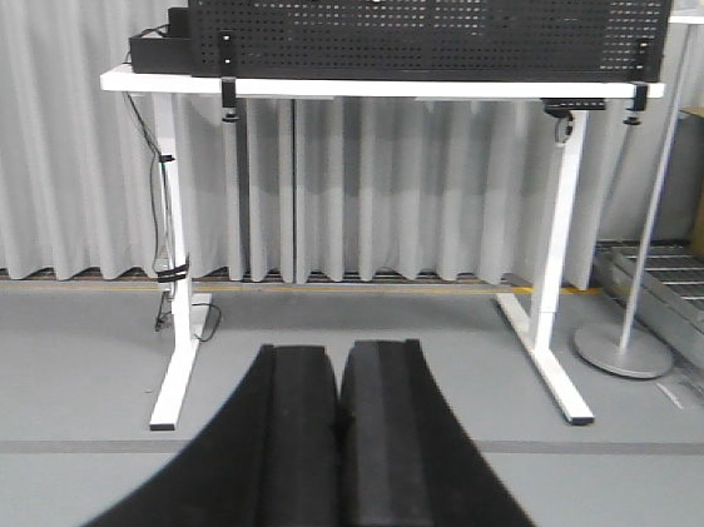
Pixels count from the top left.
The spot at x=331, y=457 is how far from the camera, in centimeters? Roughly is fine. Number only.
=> 9
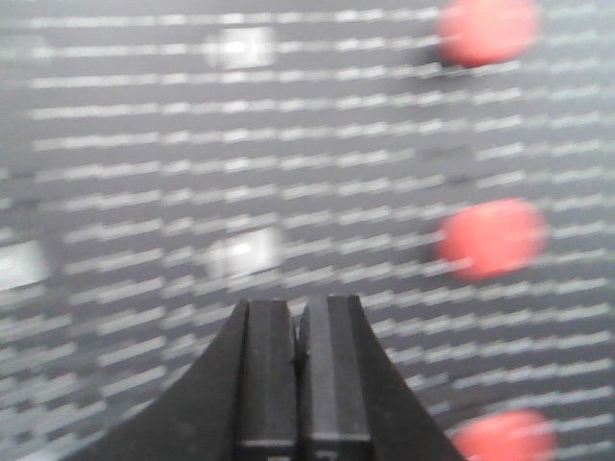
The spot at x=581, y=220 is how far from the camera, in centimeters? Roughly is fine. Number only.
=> 28
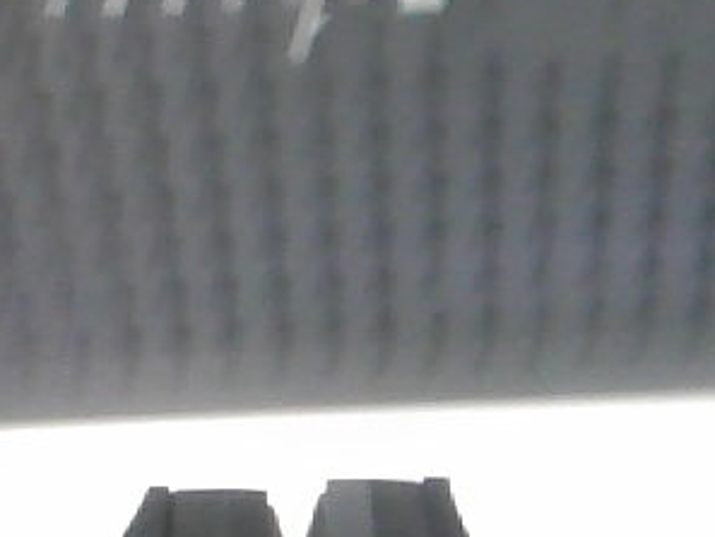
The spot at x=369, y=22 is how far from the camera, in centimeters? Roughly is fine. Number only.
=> 33
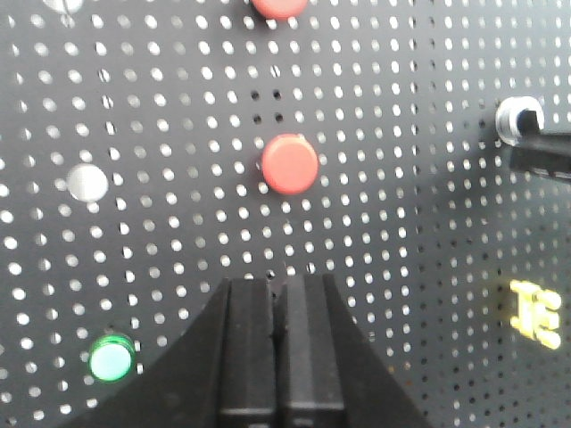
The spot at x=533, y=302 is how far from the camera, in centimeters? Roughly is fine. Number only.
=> 36
